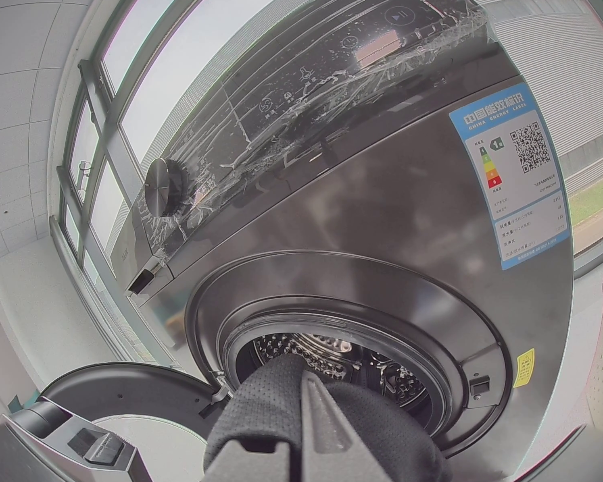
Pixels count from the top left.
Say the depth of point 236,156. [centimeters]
~14.9 cm
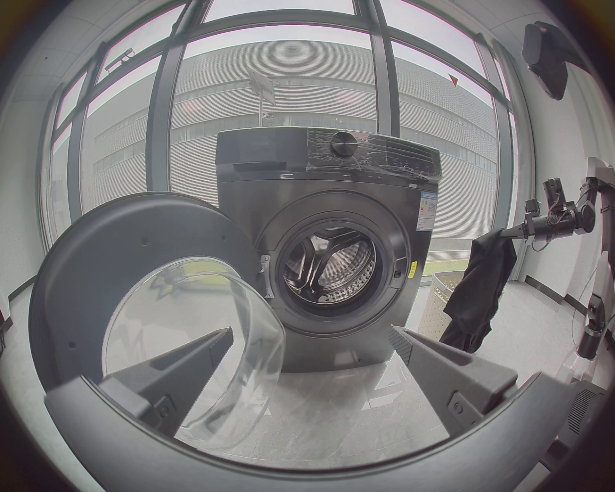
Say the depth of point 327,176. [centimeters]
~35.9 cm
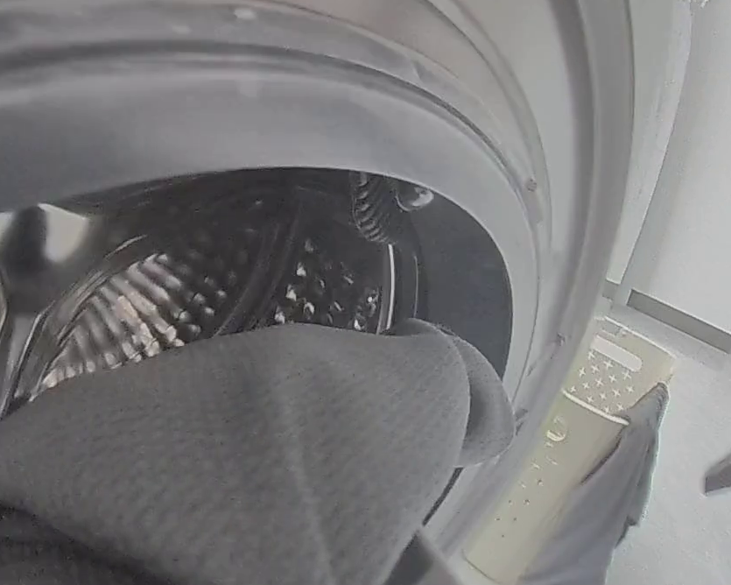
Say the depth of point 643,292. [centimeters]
~212.5 cm
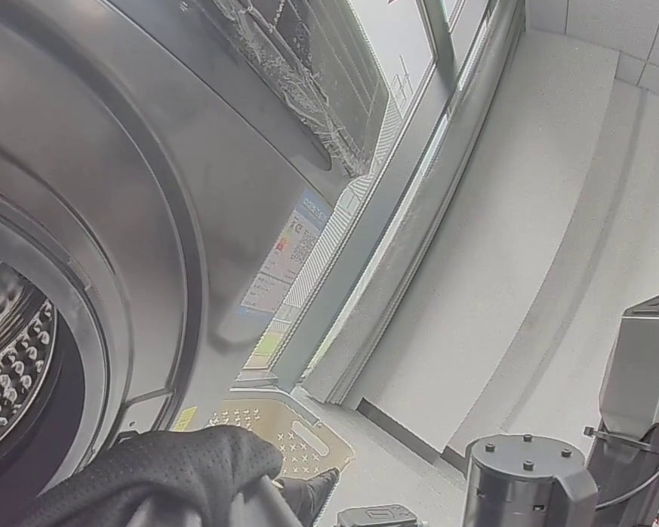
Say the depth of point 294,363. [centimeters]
~207.4 cm
